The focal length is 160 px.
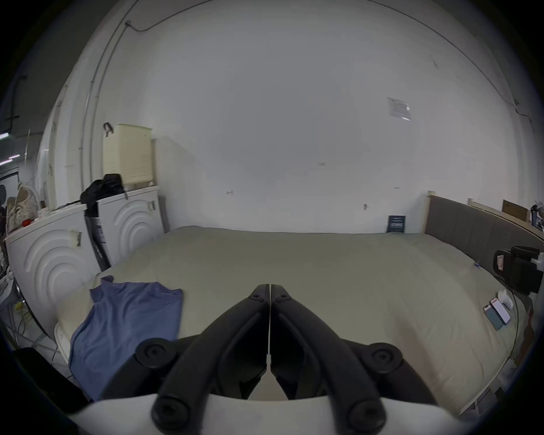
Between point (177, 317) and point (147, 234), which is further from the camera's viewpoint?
point (147, 234)

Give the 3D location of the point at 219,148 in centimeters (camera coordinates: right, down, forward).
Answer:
(-36.7, -48.9, 105.5)

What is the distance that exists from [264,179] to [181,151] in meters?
0.703

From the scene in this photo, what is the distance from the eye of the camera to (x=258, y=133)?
100.2cm

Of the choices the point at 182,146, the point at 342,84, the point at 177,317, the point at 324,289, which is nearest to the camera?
the point at 177,317

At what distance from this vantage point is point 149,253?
2.382ft

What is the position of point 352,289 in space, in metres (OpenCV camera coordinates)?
(0.283, 0.253, 0.497)

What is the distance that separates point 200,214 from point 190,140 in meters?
0.583

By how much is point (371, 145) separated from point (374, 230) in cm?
62.2

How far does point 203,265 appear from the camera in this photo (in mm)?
669

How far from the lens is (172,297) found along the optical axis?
43.7cm

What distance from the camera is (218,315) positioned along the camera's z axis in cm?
40.4

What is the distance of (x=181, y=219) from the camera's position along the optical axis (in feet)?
4.054

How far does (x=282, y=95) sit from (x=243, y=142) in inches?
16.77

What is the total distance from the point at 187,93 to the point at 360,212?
161.7 centimetres

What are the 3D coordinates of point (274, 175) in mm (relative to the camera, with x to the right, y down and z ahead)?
(13, -278, 1066)

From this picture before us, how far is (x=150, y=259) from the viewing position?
26.29 inches

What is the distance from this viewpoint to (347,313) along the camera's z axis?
0.396m

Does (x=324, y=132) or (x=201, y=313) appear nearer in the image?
(x=201, y=313)

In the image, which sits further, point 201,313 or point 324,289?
point 324,289

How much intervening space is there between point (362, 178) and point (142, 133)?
1.667 meters

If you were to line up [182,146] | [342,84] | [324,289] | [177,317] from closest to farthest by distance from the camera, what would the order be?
[177,317] → [324,289] → [342,84] → [182,146]

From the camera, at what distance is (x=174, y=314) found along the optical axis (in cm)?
37.8
